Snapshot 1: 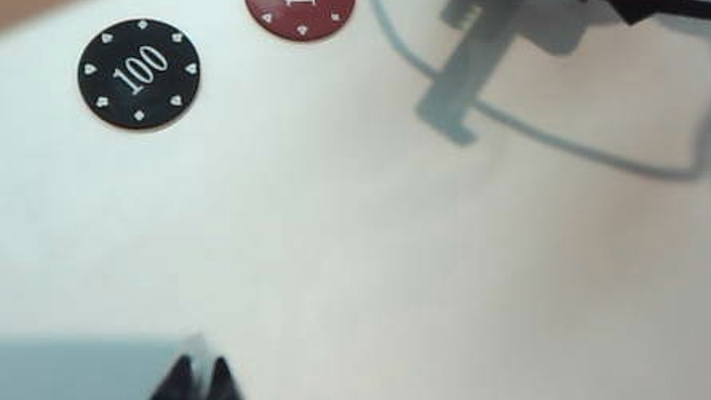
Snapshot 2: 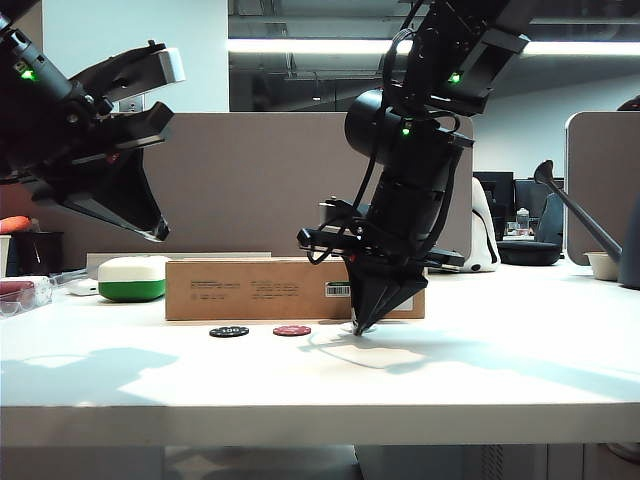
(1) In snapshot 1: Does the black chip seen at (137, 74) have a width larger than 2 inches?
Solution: Nope.
